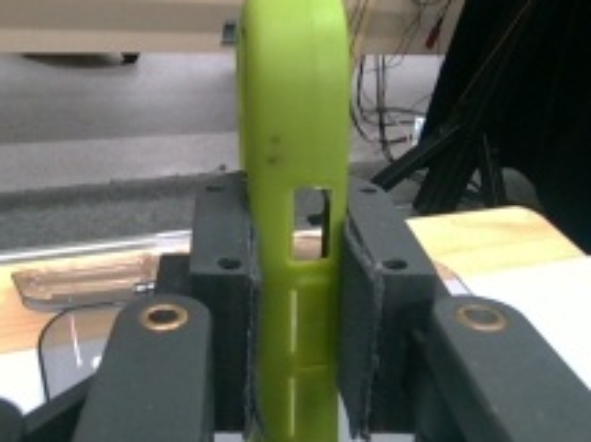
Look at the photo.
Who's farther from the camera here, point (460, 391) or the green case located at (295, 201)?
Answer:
green case located at (295, 201)
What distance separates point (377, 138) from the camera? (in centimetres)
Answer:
203.0
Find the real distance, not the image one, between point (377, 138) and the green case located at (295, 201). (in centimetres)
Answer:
197.8
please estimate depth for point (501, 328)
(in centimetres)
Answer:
7.3
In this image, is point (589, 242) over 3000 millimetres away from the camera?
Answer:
no
